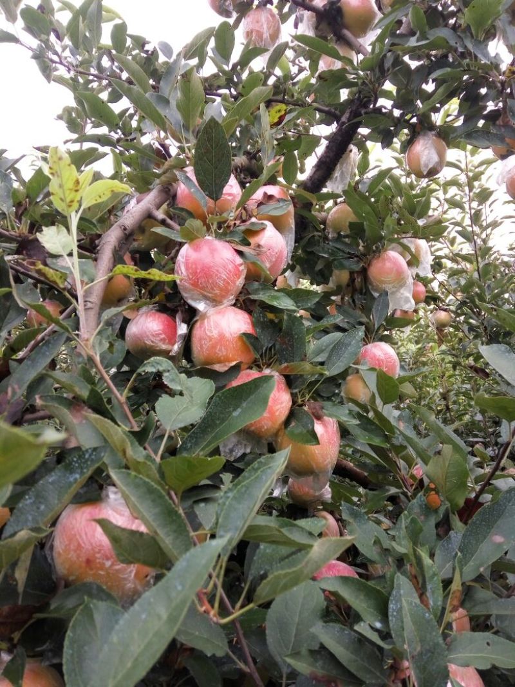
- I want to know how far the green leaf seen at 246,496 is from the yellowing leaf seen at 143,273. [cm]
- ~24.9 cm
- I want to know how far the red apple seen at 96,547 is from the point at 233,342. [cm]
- ~32.2 cm
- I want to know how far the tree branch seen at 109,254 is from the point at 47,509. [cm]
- ~37.6 cm
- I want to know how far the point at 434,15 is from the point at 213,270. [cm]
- ~66.5 cm
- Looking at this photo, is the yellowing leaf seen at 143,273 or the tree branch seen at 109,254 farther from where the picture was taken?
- the tree branch
